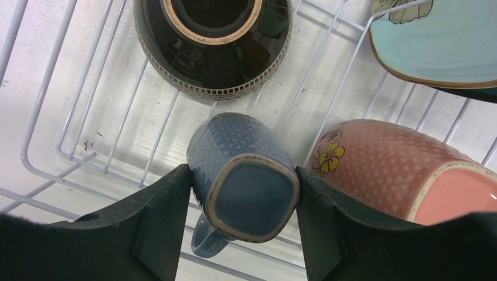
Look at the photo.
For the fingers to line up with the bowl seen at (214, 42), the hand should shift 1.4 cm left.
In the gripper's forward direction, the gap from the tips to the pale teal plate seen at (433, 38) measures 7.3 cm.
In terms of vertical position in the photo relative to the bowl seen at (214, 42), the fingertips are further down.
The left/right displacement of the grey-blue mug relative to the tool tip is 0.3 cm right.
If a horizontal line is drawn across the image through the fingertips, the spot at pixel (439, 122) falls above it.
